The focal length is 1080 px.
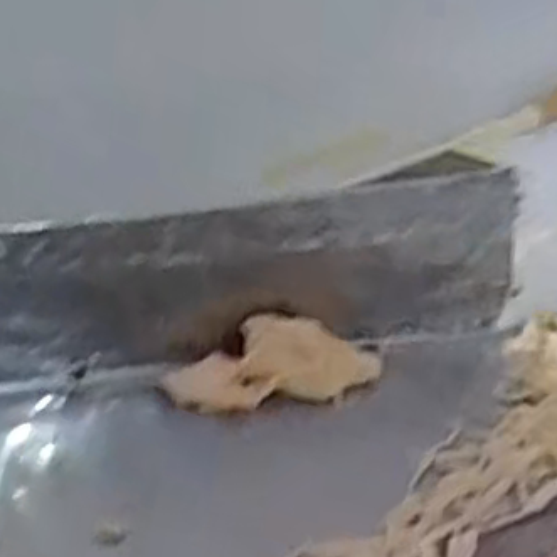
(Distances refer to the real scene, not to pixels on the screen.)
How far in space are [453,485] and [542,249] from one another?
25.3 centimetres

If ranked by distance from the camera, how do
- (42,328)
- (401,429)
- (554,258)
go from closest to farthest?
(42,328)
(401,429)
(554,258)

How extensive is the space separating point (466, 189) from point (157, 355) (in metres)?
0.26

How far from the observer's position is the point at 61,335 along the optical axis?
0.67m

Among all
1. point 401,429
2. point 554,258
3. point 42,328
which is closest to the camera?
point 42,328

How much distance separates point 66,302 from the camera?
2.152ft

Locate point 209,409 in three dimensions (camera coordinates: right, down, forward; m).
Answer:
(-0.044, 0.084, 0.690)

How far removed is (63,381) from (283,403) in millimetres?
143

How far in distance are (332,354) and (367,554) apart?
0.569ft

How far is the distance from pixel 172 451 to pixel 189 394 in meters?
0.04

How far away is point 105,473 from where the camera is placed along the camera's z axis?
669 mm

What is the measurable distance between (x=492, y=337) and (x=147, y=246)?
31.5 centimetres

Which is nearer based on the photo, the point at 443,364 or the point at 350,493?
the point at 350,493

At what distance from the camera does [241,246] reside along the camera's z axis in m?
0.69

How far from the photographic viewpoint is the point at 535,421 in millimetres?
718

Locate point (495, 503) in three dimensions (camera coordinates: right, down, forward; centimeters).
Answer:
(13.5, 14.0, 66.2)

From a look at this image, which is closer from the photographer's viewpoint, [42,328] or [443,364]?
[42,328]

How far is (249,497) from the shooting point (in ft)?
2.27

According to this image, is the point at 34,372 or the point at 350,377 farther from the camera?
the point at 350,377

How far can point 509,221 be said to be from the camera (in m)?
0.81

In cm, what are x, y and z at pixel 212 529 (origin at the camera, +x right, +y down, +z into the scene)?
(-4.3, 16.2, 68.8)

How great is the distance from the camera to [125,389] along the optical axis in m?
0.69

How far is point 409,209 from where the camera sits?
0.75m
